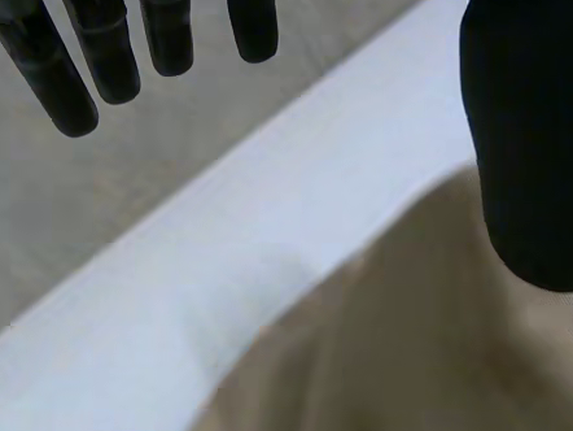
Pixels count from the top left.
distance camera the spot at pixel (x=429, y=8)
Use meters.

0.618 m

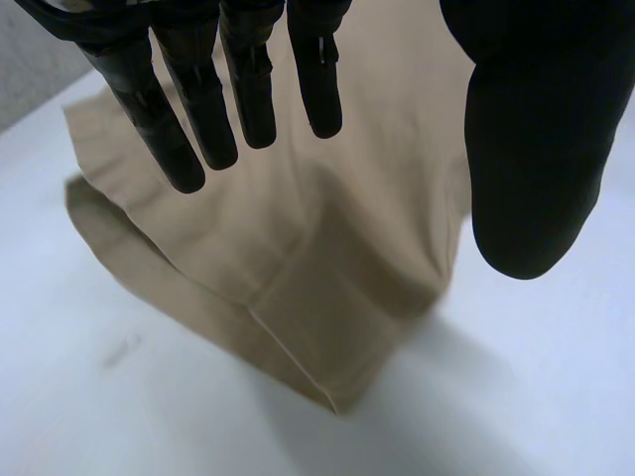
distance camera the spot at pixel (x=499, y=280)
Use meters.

0.317 m

